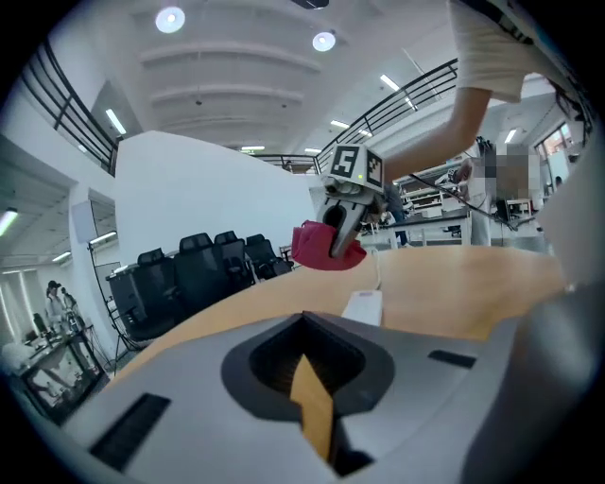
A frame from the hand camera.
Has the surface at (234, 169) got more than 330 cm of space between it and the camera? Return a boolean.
false
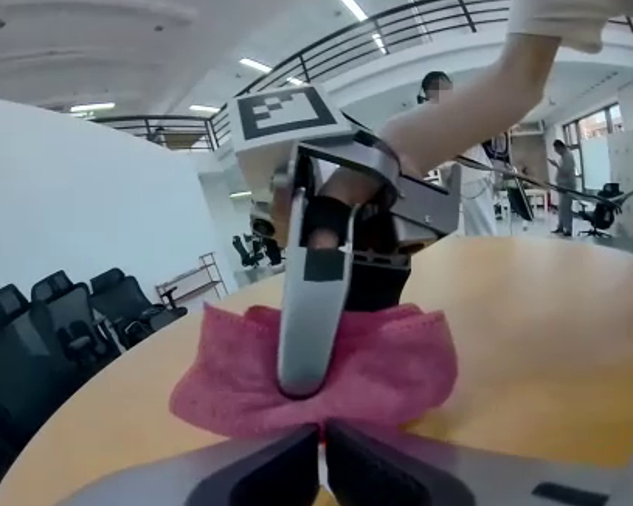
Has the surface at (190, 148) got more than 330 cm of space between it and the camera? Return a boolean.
true
